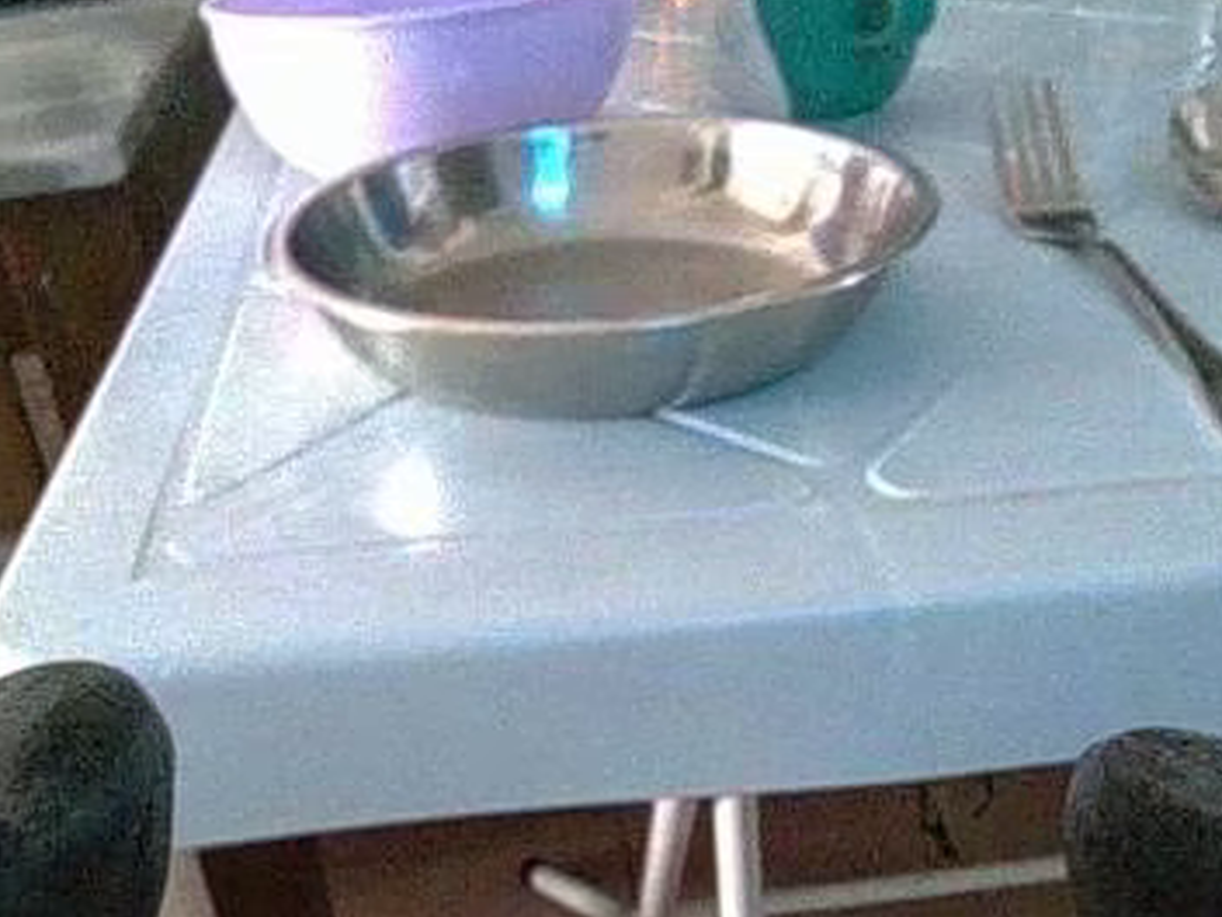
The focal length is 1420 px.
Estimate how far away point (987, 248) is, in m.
0.38
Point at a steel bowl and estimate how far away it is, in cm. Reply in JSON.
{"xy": [616, 265], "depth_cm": 37.6}
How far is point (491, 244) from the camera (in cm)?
38.8
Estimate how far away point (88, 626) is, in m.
0.25
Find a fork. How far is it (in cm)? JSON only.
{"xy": [1043, 185], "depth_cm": 39.5}
